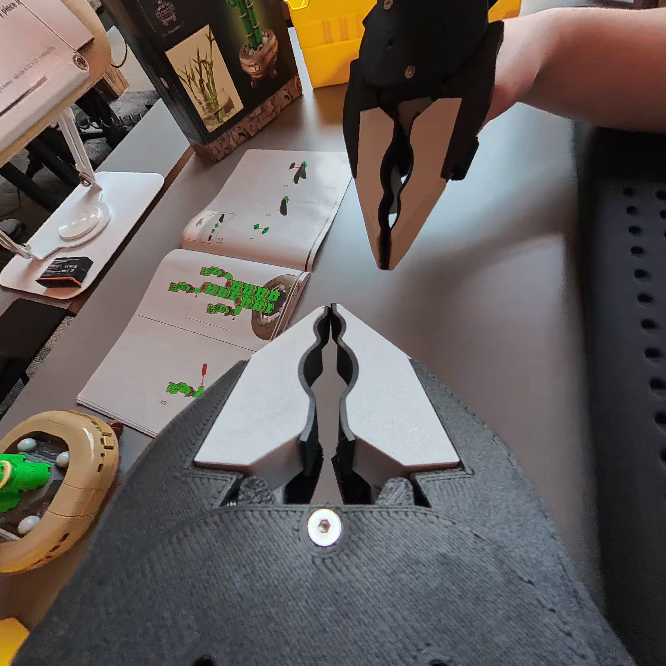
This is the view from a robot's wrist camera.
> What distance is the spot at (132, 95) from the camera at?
220.5 cm
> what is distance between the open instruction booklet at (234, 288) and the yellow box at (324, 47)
39.1 cm
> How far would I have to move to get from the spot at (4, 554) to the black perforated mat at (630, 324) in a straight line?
43.4 cm
